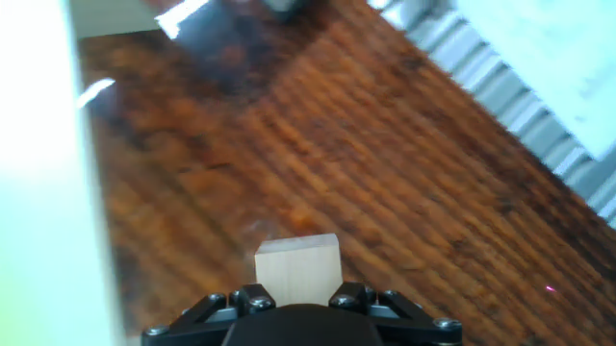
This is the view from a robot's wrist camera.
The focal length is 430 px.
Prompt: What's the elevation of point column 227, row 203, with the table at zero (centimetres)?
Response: about 0.0 cm

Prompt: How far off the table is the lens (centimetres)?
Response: about 56.2 cm

